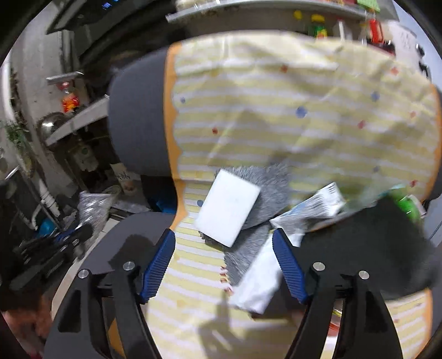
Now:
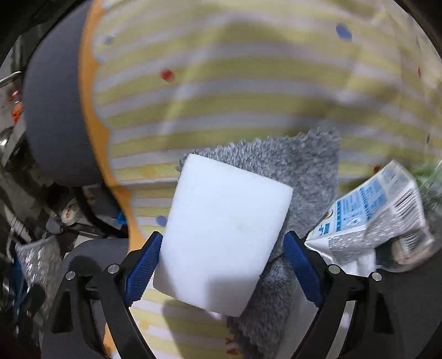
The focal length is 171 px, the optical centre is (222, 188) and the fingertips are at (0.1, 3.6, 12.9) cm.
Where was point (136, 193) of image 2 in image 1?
[189, 184]
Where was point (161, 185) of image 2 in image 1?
[204, 182]
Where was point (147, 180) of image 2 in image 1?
[197, 178]
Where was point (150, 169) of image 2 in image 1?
[200, 173]
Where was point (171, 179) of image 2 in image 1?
[210, 180]
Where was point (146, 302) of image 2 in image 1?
[180, 245]
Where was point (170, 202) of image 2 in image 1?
[207, 192]
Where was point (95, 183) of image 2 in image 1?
[160, 175]
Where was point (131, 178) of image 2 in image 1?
[188, 176]
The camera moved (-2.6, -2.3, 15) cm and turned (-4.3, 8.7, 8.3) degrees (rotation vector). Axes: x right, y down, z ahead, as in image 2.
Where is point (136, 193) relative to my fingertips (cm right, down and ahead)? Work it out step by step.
Same point in image 1: (189, 184)
Lens distortion: too large to triangulate
Estimated depth ≈ 16.2 cm
Right of the camera ≈ -9.0 cm
Down from the camera ≈ 0.5 cm
Offset = (right, down, depth) - fingertips = (-9.0, 0.5, 16.2) - (0.1, 3.6, 12.9) = (-9.1, -3.1, 3.3) cm
Between the fingers? no
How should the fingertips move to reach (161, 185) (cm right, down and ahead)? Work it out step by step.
Same point in image 1: (204, 182)
Lens distortion: too large to triangulate
Estimated depth ≈ 15.4 cm
Right of the camera ≈ -5.8 cm
Down from the camera ≈ -0.3 cm
Offset = (right, down, depth) - fingertips = (-5.8, -0.3, 15.4) - (0.1, 3.6, 12.9) = (-5.9, -3.9, 2.5) cm
Between the fingers? no
